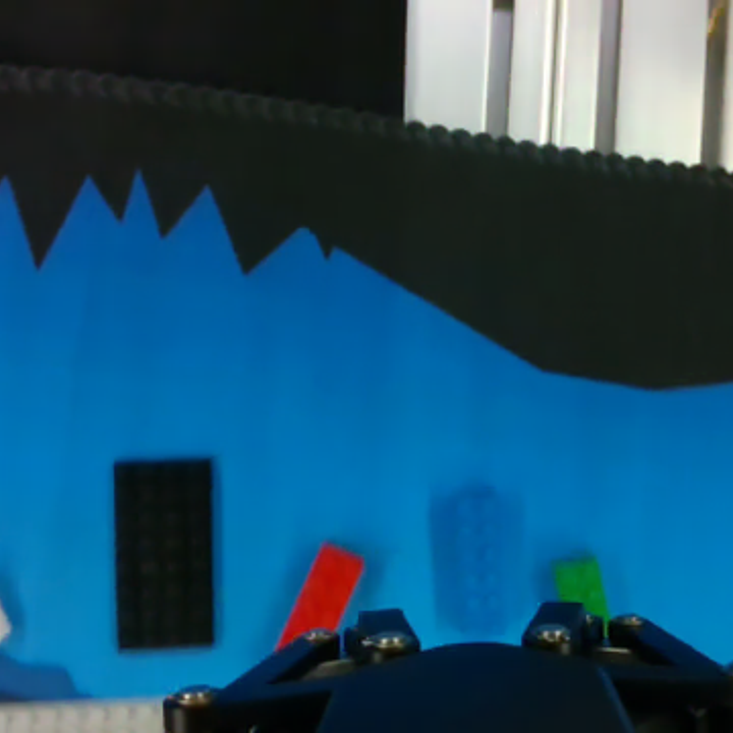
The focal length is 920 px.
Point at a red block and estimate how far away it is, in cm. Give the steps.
Pixel: (339, 567)
Opposite edges: (299, 594), (344, 613)
Size in pixels = √((344 - 299)² + (613 - 594)²) = 49 px
Physical size ≈ 1.7 cm
Distance from the camera = focal length · physical size / size in pixels = 920 · 1.7 / 49 = 31.9 cm
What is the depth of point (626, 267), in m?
0.335
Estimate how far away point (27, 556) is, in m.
0.313
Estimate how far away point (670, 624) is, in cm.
33.1
